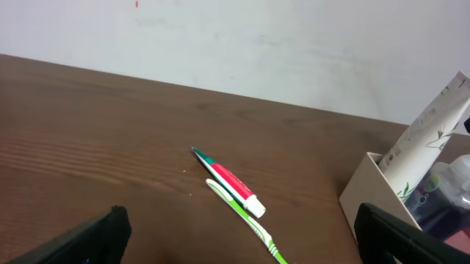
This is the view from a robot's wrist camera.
Q1. right shift needed to reach the green toothbrush located at (265, 237)?
A1. Yes.

Q2. What is the vertical displacement of the green toothbrush located at (265, 237) from the gripper axis in the gripper's own frame? Use a full sentence.
A2. Aligning the fingers with the green toothbrush located at (265, 237), as seen in the wrist camera, takes a vertical move of 15.5 centimetres down.

Q3. Say whether the toothpaste tube located at (244, 195) is less than 40 centimetres from the pincer tips.
A3. Yes.

Q4. Report the distance the green toothbrush located at (265, 237) lies ahead of the fingertips along the gripper's heading. Use a full sentence.
A4. The approach depth from the fingertips to the green toothbrush located at (265, 237) is about 12.1 centimetres.

